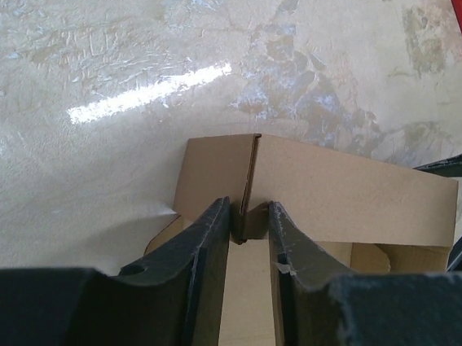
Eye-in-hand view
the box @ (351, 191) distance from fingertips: 0.061 meters
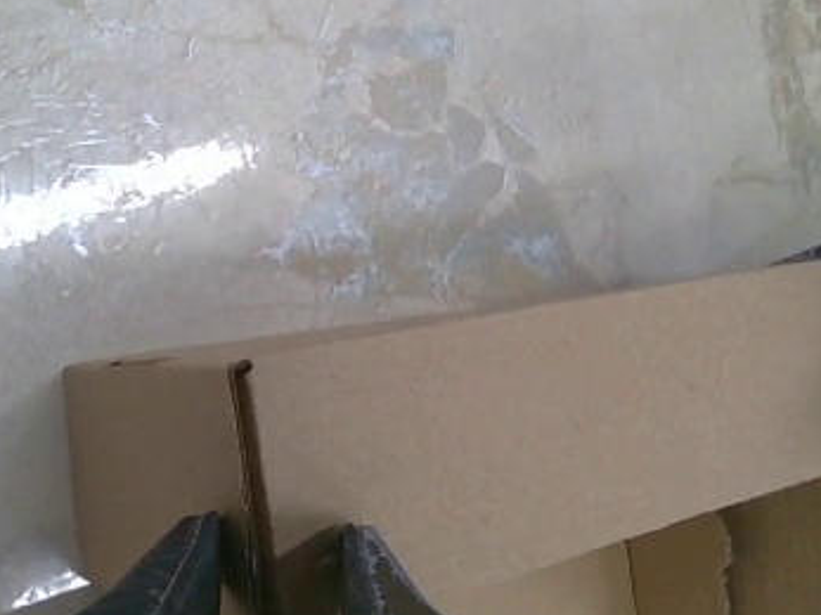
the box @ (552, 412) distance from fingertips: 0.057 meters
